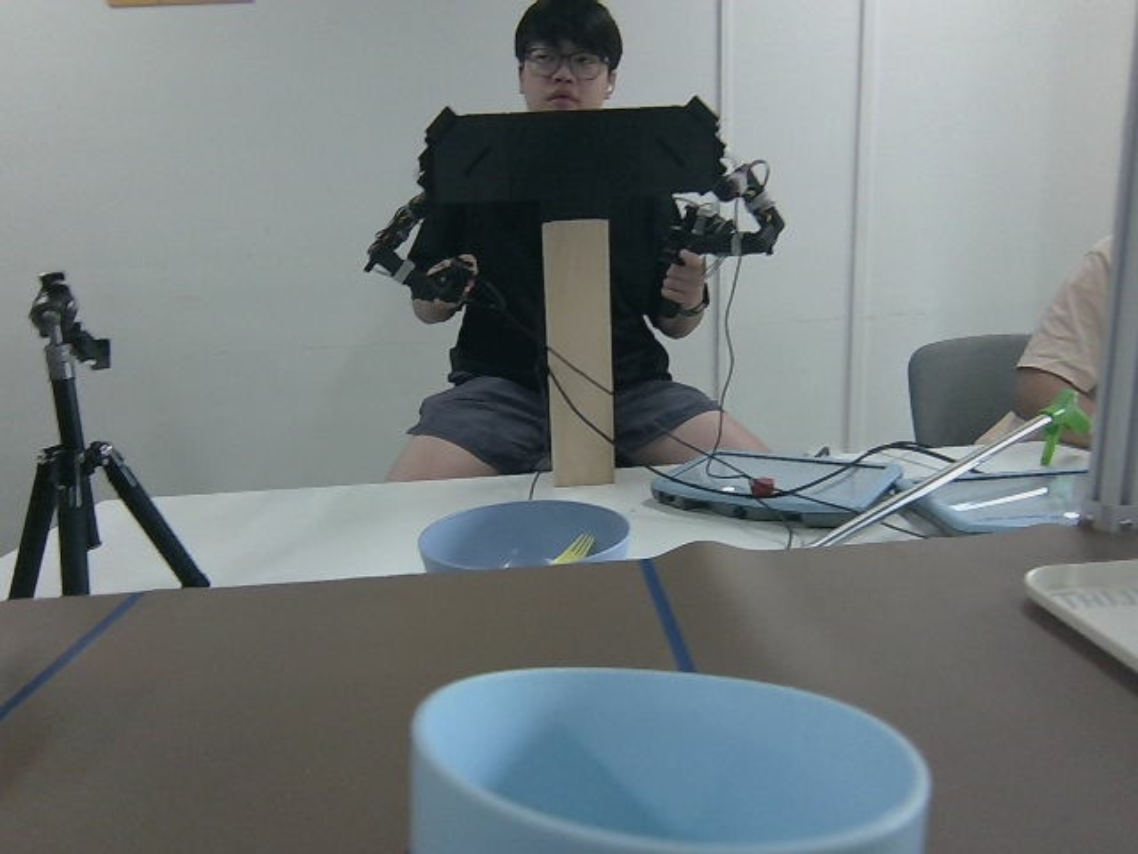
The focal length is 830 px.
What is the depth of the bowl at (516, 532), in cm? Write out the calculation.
Real size ≈ 19.6 cm
Edges: (418, 540), (629, 526)
Apparent size = √((629 − 418)² + (540 − 526)²) = 211 px
Distance = focal length × real size ÷ apparent size = 830 × 19.6 ÷ 211 = 77.1 cm
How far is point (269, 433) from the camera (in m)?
2.478
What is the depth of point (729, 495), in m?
1.058
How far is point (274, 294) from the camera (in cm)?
239.7
